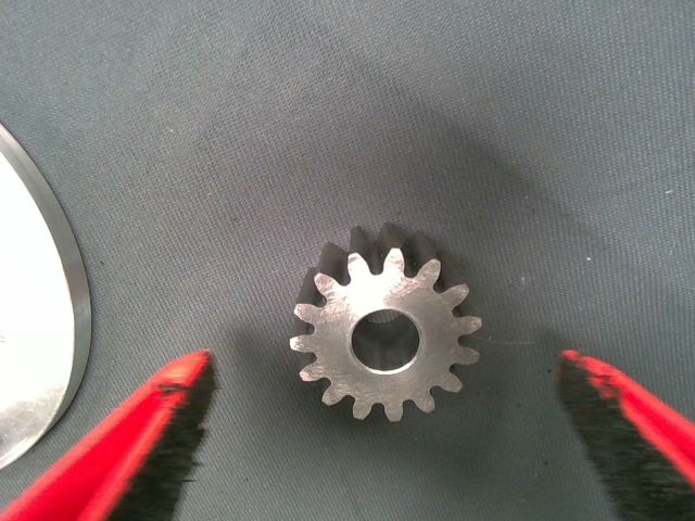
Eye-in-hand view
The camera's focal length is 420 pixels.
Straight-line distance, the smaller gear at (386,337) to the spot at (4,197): 0.10 m.
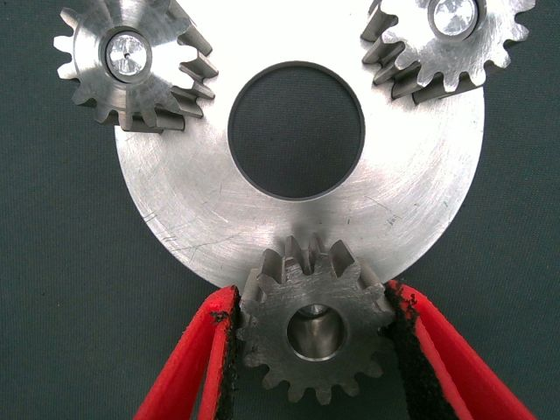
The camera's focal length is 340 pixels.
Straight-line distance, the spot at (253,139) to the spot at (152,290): 0.08 m.
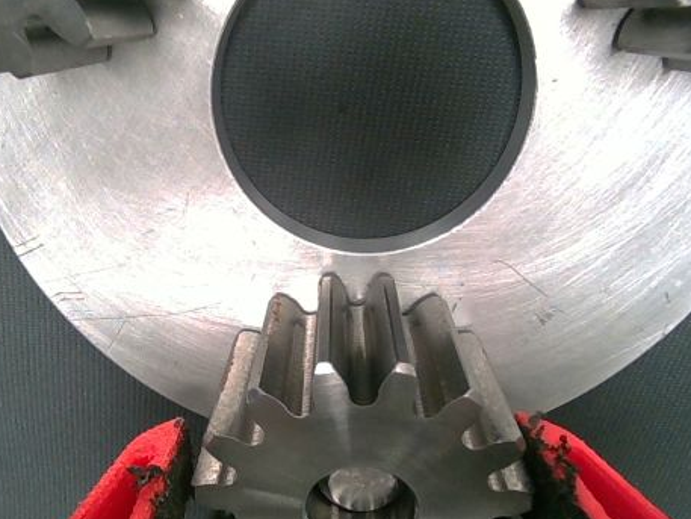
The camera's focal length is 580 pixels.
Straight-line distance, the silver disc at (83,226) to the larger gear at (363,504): 0.07 m.
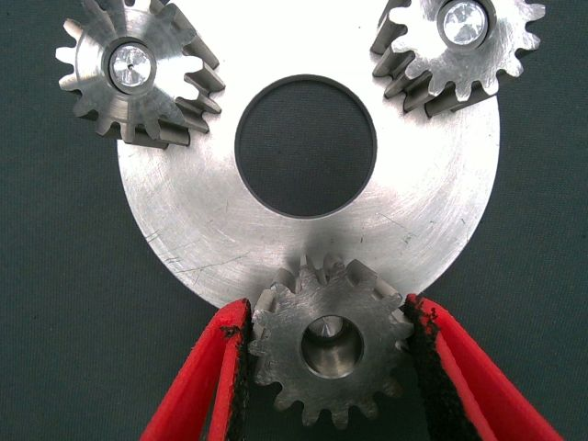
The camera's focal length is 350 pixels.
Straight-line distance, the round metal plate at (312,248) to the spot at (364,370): 0.05 m.
